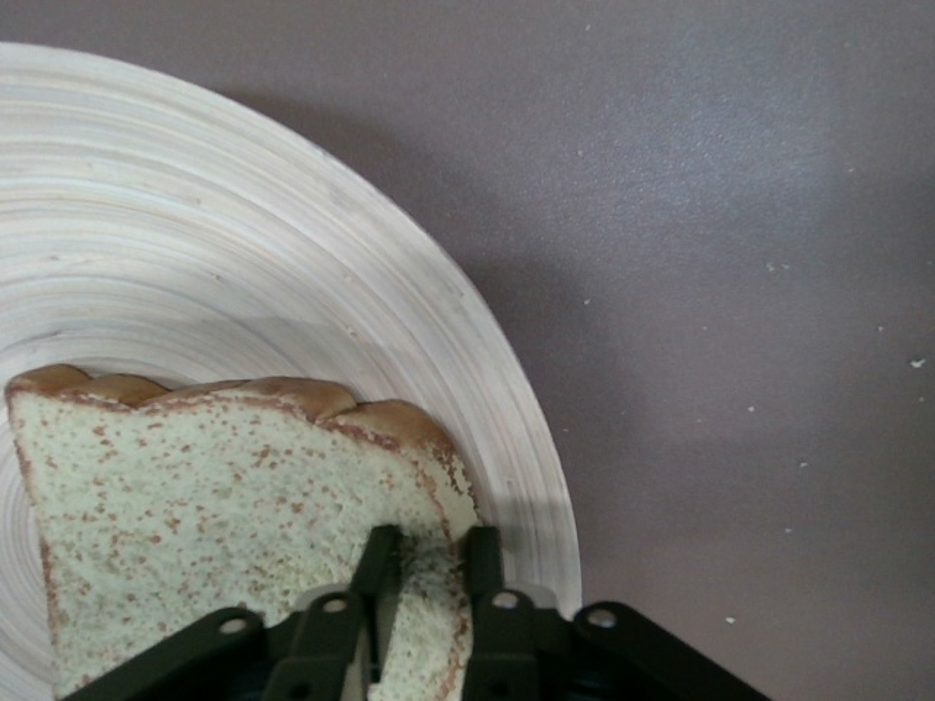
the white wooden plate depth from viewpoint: 6.0 inches
